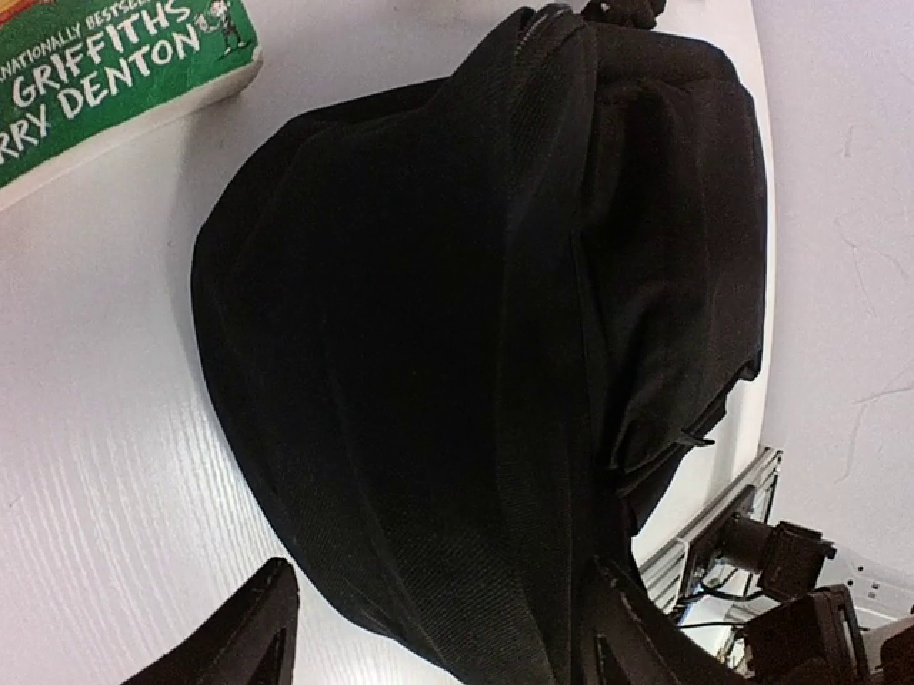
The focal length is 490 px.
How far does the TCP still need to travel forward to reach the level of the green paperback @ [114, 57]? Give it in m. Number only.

0.07

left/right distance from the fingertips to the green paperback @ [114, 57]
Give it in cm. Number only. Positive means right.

-10

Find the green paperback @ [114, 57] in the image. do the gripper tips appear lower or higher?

lower

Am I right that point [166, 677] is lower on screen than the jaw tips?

yes

